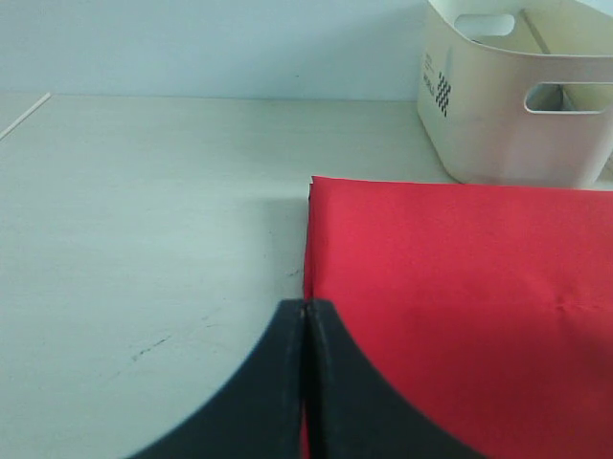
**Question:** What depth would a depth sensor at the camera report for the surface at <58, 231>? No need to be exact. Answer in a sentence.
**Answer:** It's about 16 inches away.

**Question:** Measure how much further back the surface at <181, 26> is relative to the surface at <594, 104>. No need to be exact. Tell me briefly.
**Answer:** Estimated 5 inches.

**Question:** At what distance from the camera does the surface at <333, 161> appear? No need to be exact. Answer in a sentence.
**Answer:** It's 20 inches away.

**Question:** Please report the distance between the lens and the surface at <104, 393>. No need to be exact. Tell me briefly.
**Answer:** 11 inches.

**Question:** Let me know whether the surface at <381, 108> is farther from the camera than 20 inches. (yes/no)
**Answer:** yes

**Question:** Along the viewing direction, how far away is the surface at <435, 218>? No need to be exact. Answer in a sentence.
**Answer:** Its depth is about 15 inches.

